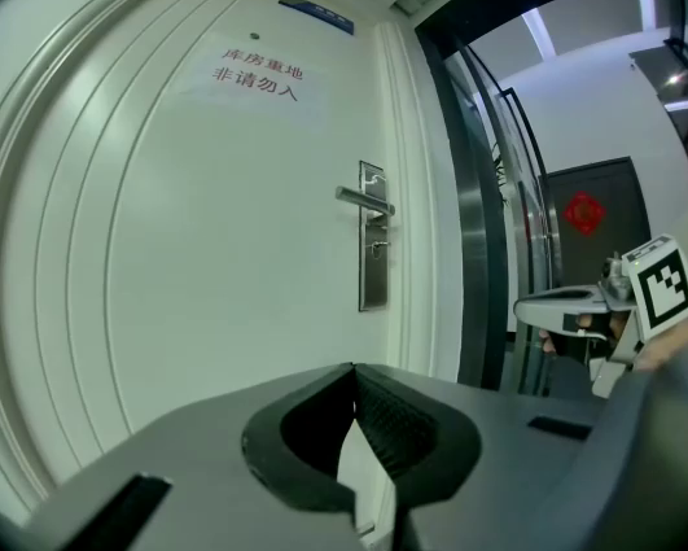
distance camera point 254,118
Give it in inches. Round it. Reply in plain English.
It's 11 in away.
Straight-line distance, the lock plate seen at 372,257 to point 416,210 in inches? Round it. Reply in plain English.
Looks like 7 in.
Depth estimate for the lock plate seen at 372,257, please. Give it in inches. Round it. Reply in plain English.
Depth: 16 in.
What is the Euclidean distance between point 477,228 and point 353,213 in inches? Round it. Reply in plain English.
Just about 17 in.
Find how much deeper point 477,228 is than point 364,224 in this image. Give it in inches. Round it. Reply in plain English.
Depth difference is 5 in.
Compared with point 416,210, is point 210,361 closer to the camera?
Yes.
